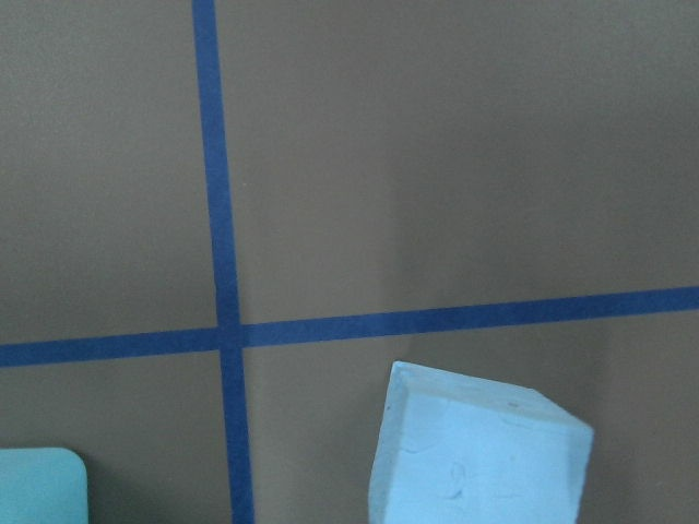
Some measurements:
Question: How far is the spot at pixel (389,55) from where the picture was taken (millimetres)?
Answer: Roughly 220 mm.

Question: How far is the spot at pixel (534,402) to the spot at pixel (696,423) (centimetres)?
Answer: Roughly 8.8 cm.

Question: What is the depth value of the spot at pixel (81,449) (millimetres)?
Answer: Roughly 223 mm.

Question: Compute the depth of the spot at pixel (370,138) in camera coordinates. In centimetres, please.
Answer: Roughly 22.1 cm.

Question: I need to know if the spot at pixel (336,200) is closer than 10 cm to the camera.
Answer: Nope.

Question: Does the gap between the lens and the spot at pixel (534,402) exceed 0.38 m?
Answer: Nope.

